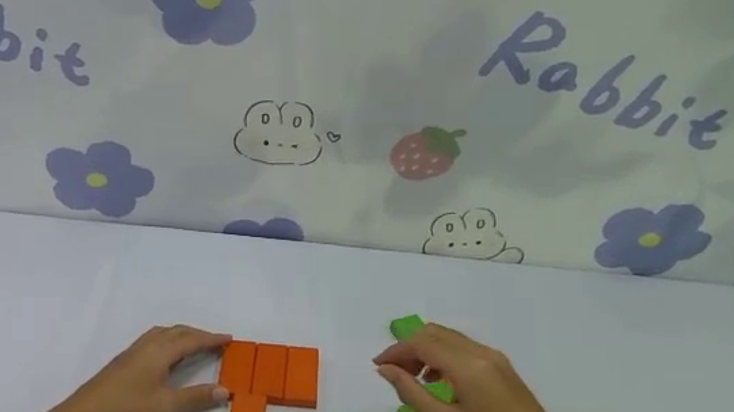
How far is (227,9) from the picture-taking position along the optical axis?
0.56 meters

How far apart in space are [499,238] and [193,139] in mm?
370

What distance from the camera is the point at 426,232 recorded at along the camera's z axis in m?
0.75

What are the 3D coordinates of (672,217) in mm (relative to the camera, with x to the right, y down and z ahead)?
(326, 12, 728)

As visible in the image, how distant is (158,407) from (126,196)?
0.31m

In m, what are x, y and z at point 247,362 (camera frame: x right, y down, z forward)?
(-0.110, 0.158, 0.571)

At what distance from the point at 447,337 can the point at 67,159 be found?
1.505ft

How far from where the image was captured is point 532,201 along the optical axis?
0.72 metres

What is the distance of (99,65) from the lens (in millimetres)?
580

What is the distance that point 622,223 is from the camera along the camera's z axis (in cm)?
73.8

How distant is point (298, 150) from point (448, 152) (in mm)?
158

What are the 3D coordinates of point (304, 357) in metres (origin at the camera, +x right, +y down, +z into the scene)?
(-0.059, 0.156, 0.588)

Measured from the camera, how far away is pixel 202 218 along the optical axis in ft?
2.38

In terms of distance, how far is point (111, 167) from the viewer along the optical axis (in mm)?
667

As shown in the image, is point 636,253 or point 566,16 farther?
point 636,253

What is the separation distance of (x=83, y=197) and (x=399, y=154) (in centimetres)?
36.5

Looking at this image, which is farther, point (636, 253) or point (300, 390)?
point (636, 253)

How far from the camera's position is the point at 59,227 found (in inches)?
27.61

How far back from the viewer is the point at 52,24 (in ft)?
1.81

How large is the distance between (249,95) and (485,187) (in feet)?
0.92
